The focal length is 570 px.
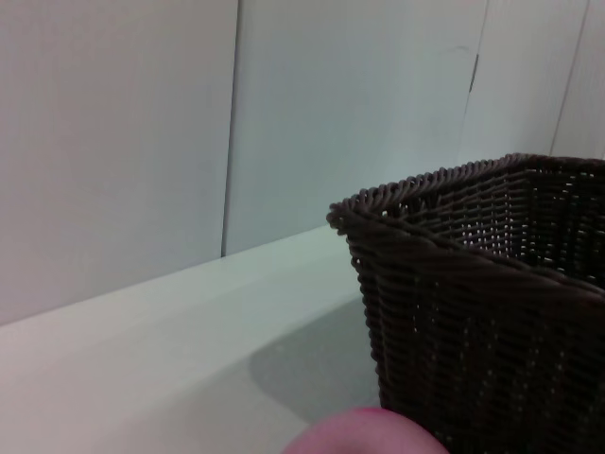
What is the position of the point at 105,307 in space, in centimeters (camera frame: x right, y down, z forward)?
(-12.9, 5.3, 39.3)

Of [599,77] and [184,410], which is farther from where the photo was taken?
[599,77]

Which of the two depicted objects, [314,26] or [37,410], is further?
[314,26]

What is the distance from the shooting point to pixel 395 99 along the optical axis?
22.52 inches

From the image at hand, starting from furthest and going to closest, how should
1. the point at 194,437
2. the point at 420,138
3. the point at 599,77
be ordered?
1. the point at 599,77
2. the point at 420,138
3. the point at 194,437

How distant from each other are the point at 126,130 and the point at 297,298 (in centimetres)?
17.4

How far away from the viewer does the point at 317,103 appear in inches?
19.39

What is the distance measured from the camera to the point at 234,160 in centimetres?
45.0

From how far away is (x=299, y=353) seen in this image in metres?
0.371

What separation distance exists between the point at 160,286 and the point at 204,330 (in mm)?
68

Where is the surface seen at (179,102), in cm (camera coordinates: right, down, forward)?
(-7.9, -8.6, 39.2)

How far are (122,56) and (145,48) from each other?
16 mm

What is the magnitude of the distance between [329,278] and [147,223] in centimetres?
15.6

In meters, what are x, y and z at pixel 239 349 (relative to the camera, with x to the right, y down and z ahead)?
(-0.036, 0.076, 0.365)

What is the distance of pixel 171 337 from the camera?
37.0 cm

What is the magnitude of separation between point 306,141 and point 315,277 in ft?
0.392

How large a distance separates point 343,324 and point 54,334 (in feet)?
0.625

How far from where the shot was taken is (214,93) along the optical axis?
0.411 m

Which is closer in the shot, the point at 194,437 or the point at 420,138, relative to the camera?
the point at 194,437

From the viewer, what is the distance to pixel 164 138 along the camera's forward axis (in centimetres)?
39.5

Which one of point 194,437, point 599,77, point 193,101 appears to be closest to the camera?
point 194,437

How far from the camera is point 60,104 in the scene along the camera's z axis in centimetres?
33.5

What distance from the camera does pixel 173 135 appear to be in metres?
0.399
